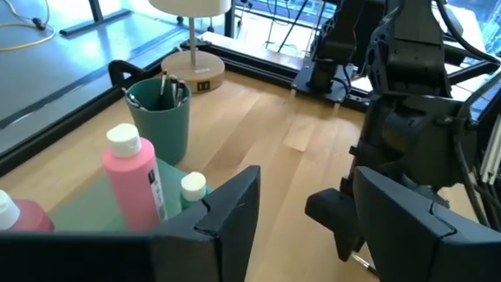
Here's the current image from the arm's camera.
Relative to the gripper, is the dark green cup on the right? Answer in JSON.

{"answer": false}

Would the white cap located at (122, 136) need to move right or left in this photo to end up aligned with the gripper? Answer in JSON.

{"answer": "right"}

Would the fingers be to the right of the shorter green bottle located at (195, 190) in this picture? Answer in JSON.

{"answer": true}

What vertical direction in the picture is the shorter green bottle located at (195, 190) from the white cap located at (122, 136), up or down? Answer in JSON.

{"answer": "down"}

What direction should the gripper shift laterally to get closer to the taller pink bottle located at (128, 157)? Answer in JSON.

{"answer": "left"}

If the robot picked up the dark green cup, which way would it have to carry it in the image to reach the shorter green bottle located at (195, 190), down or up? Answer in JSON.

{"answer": "down"}

